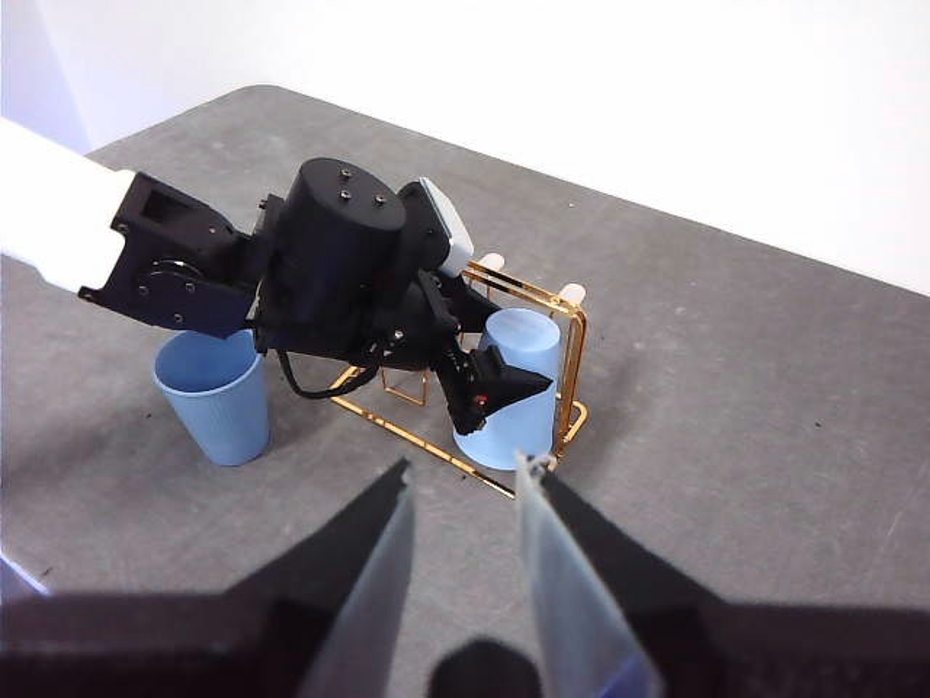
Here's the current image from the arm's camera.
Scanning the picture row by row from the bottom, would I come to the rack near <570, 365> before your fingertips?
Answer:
No.
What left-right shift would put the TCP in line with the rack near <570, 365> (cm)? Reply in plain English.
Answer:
The lateral move that lines the hand up with the rack near <570, 365> is 7.6 cm to the right.
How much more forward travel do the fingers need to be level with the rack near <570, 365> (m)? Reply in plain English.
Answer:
Projected onto the approach axis, the distance from the fingertips to the rack near <570, 365> comes to 0.366 m.
